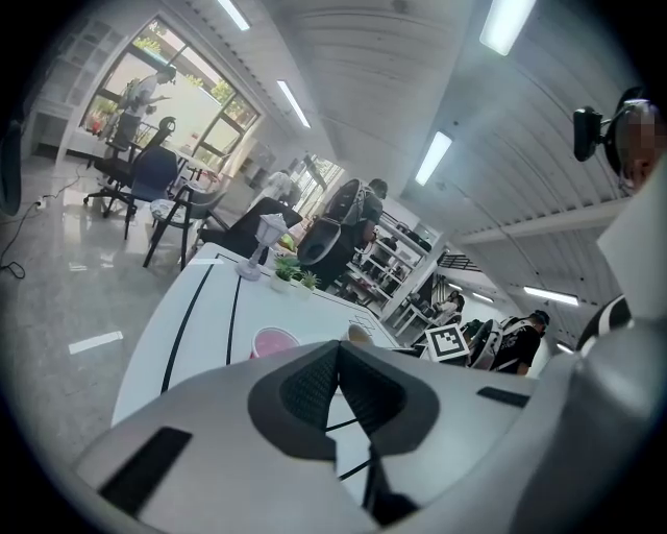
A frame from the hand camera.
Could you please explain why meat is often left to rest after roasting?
Resting lets the juices settle back into the meat, so less is lost when it is carved.
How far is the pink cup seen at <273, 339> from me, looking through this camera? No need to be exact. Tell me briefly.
0.21 m from the camera.
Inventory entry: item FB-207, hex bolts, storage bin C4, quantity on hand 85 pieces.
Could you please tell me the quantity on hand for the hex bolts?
There are 85 pieces on hand.
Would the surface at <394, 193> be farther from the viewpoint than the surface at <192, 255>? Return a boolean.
true
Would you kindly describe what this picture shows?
A gripper is held over a white table with a pink cup, small green plants and a lamp-like ornament, in a bright workshop-style room with chairs and several people in the background.
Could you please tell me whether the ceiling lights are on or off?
They are on.
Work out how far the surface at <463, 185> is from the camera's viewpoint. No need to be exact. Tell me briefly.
1.93 m from the camera.
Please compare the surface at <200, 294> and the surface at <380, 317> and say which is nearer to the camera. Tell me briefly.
Looks like the surface at <200, 294>.
